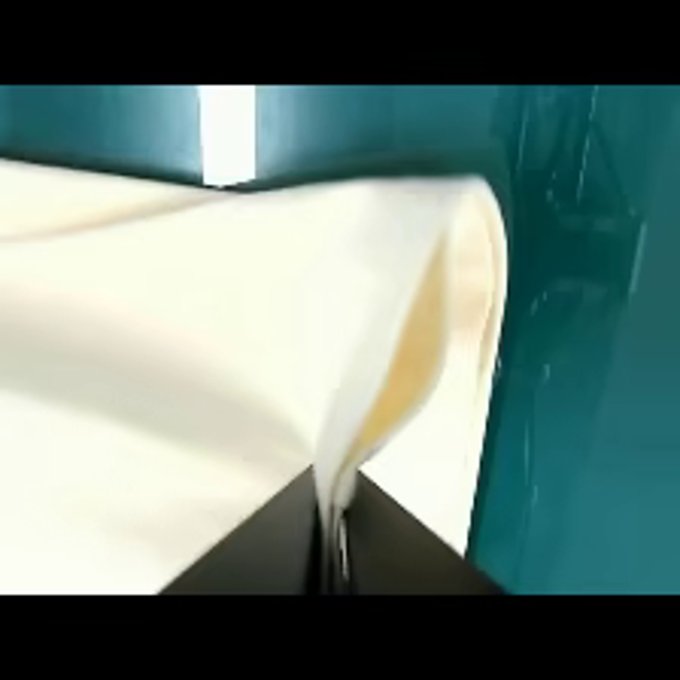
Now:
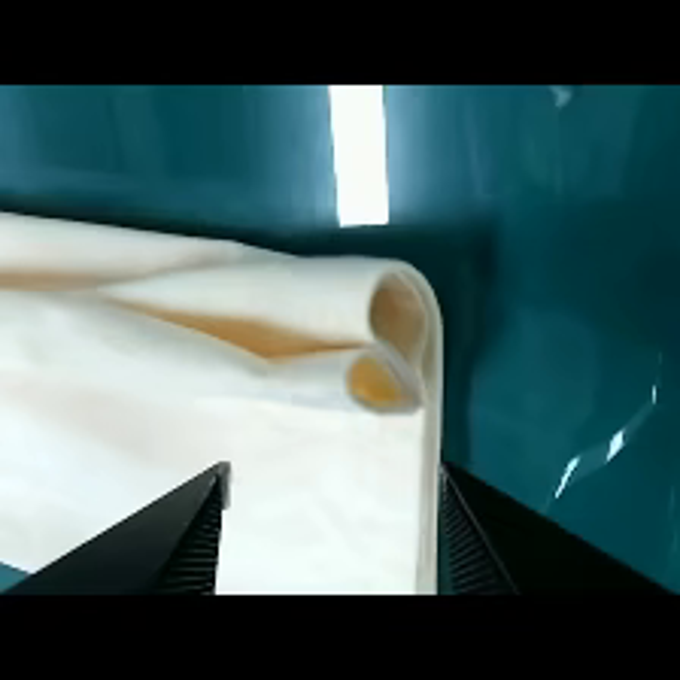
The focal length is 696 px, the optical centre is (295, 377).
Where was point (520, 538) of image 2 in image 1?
on the gripper
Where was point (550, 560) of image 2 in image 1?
on the gripper
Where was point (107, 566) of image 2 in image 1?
on the gripper
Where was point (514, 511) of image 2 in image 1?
on the gripper
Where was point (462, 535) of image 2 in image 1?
on the gripper
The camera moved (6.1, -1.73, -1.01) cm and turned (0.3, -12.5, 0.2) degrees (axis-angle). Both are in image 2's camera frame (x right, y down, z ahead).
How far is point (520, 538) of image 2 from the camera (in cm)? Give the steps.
In image 1: it moves with the camera, so can't triangulate
Depth by eye ≈ 12.1 cm
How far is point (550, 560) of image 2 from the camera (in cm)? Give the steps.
In image 1: it moves with the camera, so can't triangulate
Depth by eye ≈ 11.3 cm
